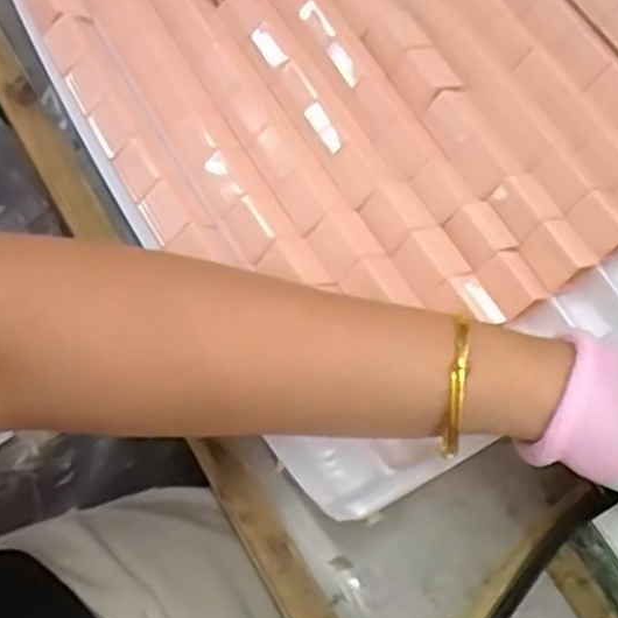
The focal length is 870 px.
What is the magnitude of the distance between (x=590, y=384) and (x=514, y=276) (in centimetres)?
10.8

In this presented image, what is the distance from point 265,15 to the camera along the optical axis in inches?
19.32

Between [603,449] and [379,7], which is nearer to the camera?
[603,449]

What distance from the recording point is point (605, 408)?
0.32 metres

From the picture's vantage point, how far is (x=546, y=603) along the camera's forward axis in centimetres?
40.2

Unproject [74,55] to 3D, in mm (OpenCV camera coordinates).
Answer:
(-129, -139, 485)

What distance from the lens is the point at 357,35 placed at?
1.602 ft

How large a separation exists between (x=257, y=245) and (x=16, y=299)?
14.8 cm

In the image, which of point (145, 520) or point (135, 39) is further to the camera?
point (145, 520)

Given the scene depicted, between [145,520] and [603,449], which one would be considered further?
[145,520]

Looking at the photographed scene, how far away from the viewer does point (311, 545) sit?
415 mm

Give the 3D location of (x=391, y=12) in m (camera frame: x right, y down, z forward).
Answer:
(0.046, -0.164, 0.481)

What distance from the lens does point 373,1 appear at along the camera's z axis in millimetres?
485

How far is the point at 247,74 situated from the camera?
46.9 cm

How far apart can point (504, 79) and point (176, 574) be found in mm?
326

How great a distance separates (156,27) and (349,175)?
0.445ft

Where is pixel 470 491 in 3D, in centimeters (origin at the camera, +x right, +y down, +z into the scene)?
(8.0, 9.0, 42.4)

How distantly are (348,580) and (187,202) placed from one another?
0.20 meters

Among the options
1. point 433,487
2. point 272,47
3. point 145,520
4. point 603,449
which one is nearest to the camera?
point 603,449

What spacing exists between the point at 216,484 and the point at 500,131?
233 millimetres

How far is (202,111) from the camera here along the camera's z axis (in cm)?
45.8

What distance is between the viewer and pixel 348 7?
49.2 centimetres

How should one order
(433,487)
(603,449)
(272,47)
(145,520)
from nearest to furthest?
1. (603,449)
2. (433,487)
3. (272,47)
4. (145,520)
